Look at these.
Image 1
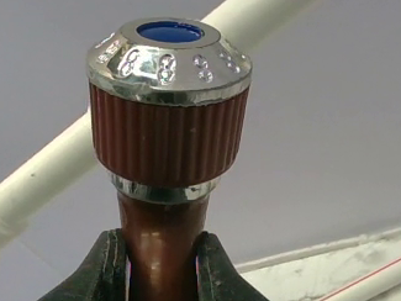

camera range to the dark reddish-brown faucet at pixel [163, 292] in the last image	12.0 centimetres
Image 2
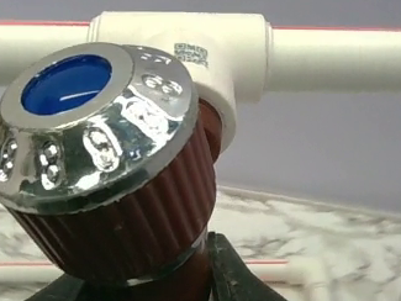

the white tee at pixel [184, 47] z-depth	15.7 centimetres
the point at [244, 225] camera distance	64.6 centimetres
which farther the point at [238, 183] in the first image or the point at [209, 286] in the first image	the point at [238, 183] in the first image
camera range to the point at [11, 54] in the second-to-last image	60.7 centimetres
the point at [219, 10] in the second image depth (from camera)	57.1 centimetres
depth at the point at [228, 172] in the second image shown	70.7 centimetres
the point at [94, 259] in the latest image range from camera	8.7 centimetres
